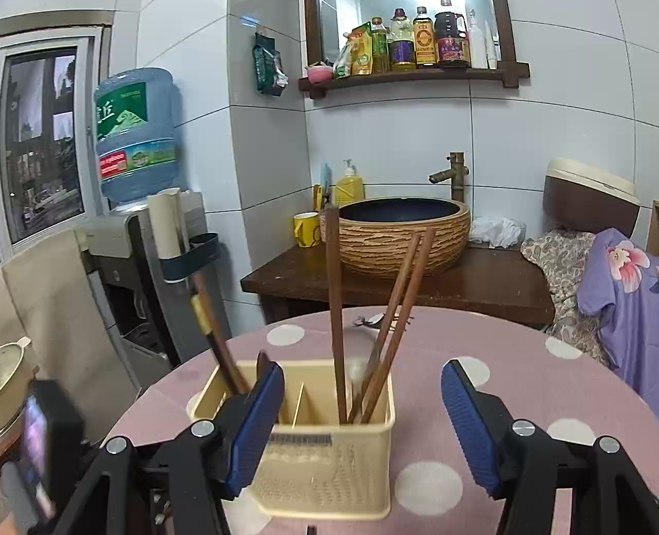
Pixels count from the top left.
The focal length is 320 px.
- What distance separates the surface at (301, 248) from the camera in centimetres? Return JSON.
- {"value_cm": 107.2}
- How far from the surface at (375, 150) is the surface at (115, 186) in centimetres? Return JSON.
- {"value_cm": 84.5}
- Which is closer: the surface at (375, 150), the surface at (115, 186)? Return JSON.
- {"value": "surface at (115, 186)"}
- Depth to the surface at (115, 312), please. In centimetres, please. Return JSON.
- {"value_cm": 89.7}
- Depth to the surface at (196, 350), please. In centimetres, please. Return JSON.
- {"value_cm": 92.6}
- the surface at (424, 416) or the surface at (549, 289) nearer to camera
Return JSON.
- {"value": "surface at (424, 416)"}
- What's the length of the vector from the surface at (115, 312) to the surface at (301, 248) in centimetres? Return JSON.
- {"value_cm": 69.9}
